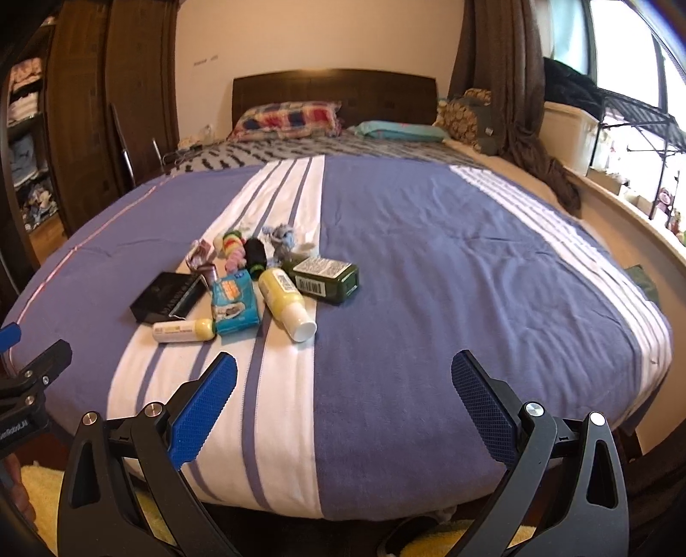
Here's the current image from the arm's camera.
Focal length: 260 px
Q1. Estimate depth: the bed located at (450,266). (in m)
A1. It's 0.303 m away.

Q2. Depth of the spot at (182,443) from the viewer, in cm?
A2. Its depth is about 5.8 cm.

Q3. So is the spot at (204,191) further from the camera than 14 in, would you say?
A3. Yes

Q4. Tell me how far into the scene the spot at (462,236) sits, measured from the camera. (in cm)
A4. The spot at (462,236) sits about 39.5 cm away.

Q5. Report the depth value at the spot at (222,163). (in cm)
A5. Roughly 91.7 cm from the viewpoint.

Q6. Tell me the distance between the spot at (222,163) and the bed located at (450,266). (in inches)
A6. About 38.8 in, straight-line.

